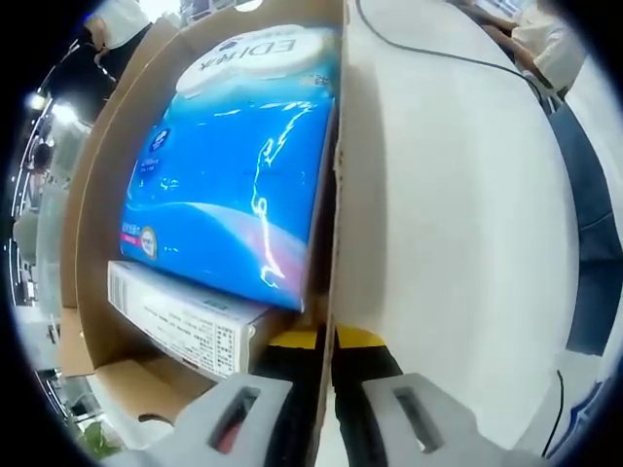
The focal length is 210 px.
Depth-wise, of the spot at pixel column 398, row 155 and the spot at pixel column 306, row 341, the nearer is the spot at pixel column 306, row 341.
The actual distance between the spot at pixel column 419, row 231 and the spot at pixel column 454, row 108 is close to 12.4 centimetres.
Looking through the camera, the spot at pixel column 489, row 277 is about 11.2 centimetres away.
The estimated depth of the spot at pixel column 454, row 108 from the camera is 12.9 centimetres.
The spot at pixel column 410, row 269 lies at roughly 12.1 centimetres from the camera.
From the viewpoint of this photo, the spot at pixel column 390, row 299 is 12.1 centimetres away.
